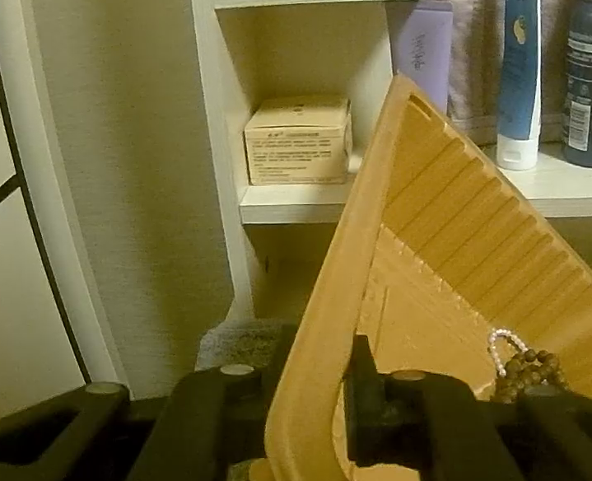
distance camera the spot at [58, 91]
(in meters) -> 0.418 m
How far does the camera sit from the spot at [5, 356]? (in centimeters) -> 39.6 cm
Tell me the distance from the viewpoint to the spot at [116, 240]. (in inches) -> 19.1 in
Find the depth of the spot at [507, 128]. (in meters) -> 0.366 m
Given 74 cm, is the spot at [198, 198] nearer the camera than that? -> yes
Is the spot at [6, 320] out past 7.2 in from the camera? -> yes
